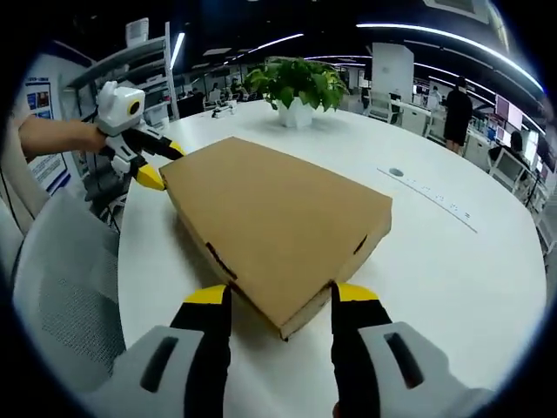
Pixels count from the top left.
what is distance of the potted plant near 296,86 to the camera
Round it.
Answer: That's 0.54 meters.
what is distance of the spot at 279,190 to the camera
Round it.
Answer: That's 0.17 meters.
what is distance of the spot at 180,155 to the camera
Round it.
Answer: That's 0.28 meters.
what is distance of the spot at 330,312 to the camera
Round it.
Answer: That's 0.16 meters.
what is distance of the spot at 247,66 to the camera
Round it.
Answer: That's 5.25 meters.
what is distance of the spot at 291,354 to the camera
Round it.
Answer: That's 0.13 meters.
